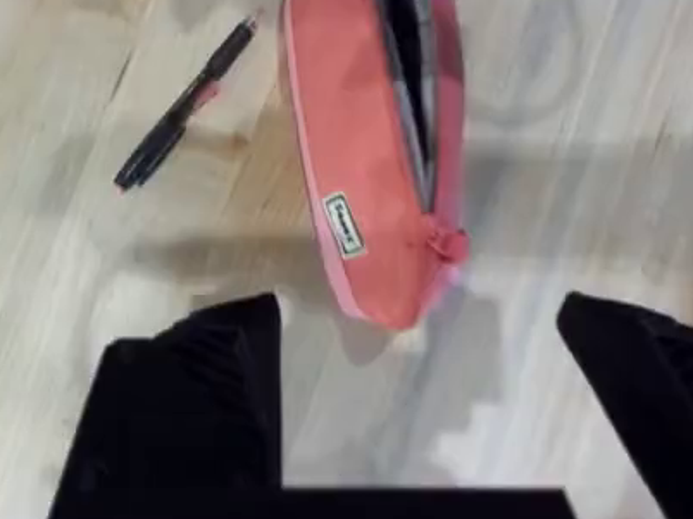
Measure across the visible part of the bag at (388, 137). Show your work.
Actual size ≈ 8.3 cm
Endpoints: (301, 143), (461, 132)
Apparent size = sqrt((461 - 301)^2 + (143 - 132)^2) = 160 px
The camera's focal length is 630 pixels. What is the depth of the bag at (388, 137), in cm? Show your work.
Depth = focal length * actual size / apparent size = 630 * 8.3 / 160 = 32.7 cm
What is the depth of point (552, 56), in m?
0.403
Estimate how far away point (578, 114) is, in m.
0.401
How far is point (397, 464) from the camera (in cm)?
38.3
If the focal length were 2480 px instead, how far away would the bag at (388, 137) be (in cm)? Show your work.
Depth = focal length * actual size / apparent size = 2480 * 8.3 / 160 = 128.7 cm
